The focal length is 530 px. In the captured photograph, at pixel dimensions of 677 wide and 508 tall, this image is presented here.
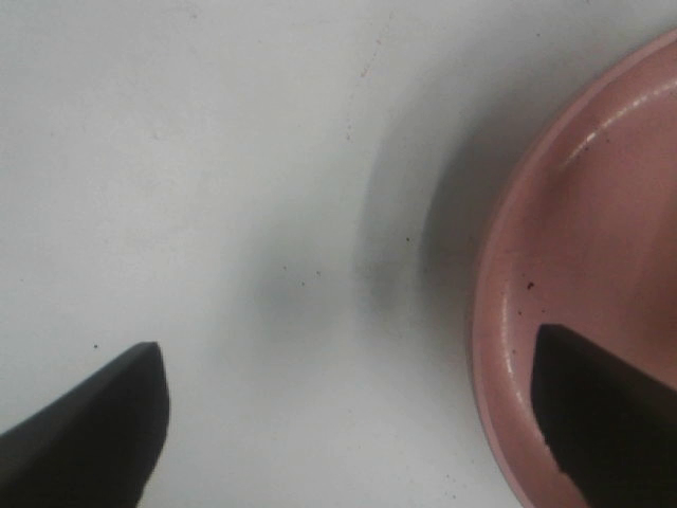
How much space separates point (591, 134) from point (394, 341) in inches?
4.04

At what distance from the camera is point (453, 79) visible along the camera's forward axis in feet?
0.624

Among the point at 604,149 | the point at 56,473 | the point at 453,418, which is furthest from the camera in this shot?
the point at 453,418

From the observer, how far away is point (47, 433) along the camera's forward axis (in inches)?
3.13

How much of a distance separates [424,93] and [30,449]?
159 millimetres

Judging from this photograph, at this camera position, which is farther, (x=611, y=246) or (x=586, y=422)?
(x=611, y=246)

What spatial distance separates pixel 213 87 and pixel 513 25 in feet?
0.354

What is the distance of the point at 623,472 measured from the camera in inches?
3.41

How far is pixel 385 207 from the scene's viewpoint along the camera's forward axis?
19.6cm

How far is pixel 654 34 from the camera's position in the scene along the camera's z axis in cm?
19.4

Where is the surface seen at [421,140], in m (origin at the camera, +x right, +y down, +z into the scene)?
(0.030, -0.034, 0.193)

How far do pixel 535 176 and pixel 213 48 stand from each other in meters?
0.120

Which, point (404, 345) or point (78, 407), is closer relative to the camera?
point (78, 407)

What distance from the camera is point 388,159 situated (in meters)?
0.193

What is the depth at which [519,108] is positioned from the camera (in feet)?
0.636

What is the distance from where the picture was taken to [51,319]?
7.59 inches

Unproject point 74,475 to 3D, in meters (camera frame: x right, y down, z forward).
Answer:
(-0.044, 0.040, 0.089)
